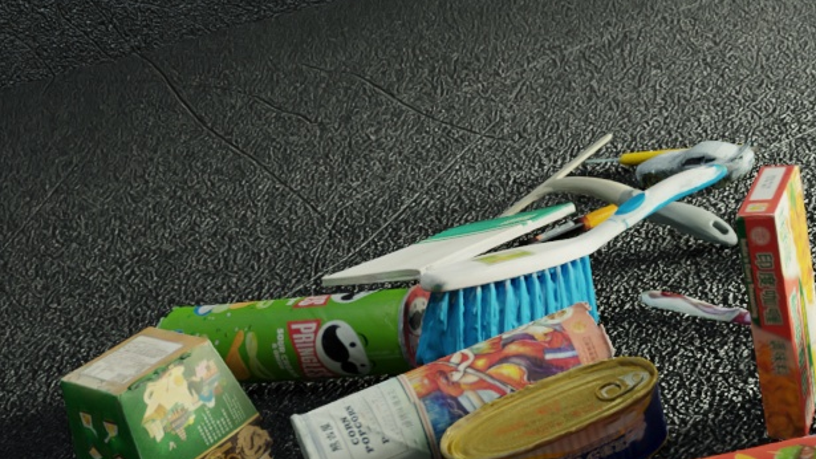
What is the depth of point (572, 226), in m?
1.134
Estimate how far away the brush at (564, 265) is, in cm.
96.1
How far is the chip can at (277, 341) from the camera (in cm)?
98.6
